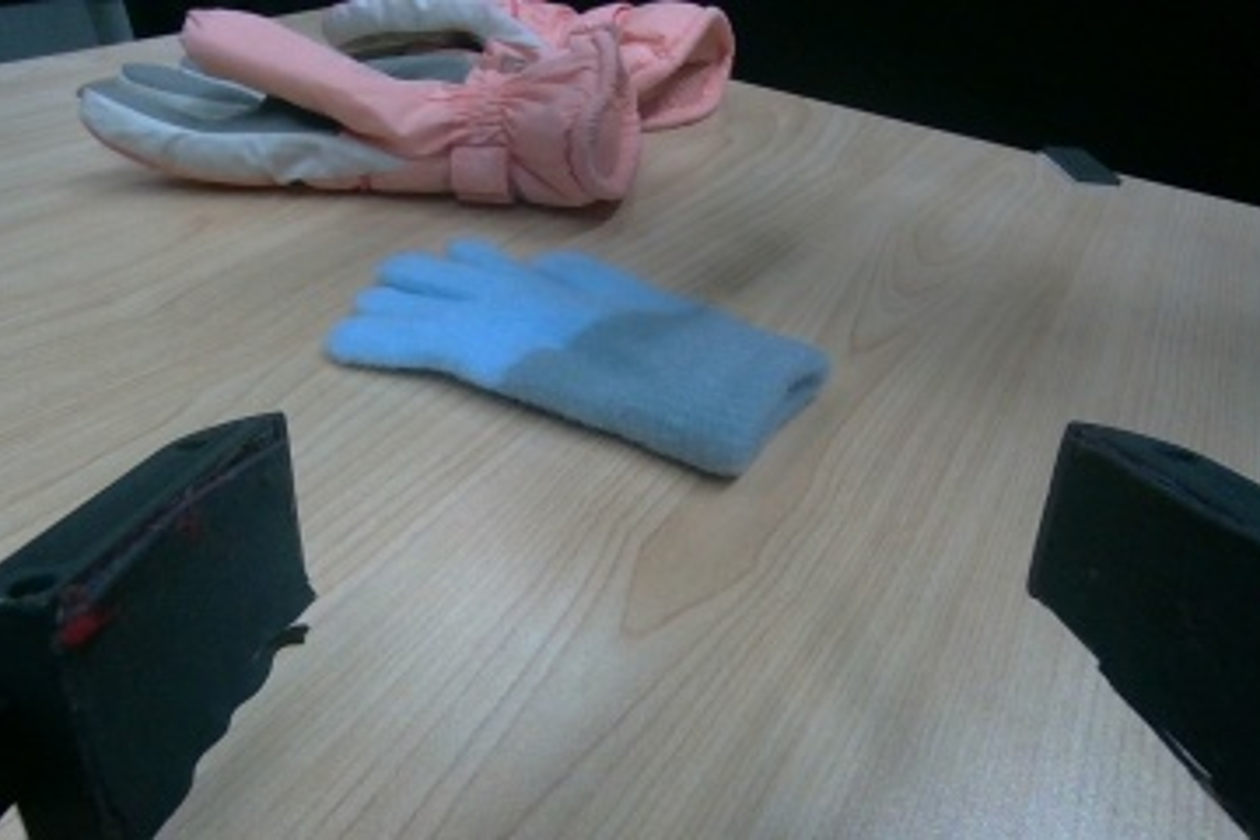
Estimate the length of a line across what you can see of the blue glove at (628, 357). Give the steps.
True size ≈ 13.2 cm
Endpoints: (378, 283), (797, 408)
Size in pixels = √((797 − 378)² + (408 − 283)²) = 437 px
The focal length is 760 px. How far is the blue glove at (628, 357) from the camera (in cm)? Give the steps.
Distance from the camera = focal length × true size / size in pixels = 760 × 13.2 / 437 = 23.0 cm
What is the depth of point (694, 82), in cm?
39.9
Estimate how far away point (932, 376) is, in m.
0.228
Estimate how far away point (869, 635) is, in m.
0.154
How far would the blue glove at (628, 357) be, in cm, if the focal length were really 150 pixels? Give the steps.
Distance from the camera = focal length × true size / size in pixels = 150 × 13.2 / 437 = 4.5 cm
